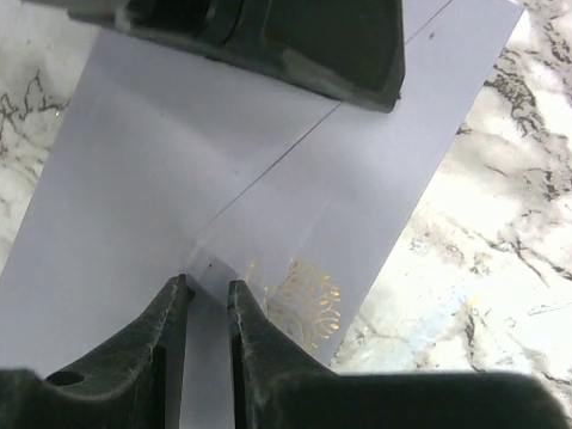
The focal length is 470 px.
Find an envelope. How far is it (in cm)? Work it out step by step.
Location: (210, 171)
Endpoints: (71, 106), (376, 275)
Apparent size = √((376 - 71)² + (275 - 106)²) = 349 px
Real size ≈ 11.1 cm
Distance = focal length · real size / apparent size = 470 · 11.1 / 349 = 14.9 cm
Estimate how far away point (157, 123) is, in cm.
14.6
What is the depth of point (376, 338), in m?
0.15
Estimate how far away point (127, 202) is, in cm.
15.1
